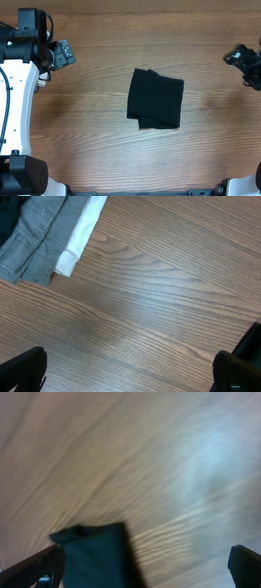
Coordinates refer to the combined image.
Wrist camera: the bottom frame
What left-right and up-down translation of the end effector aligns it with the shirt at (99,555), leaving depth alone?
0.083m left / 0.158m down
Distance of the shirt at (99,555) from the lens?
0.303m
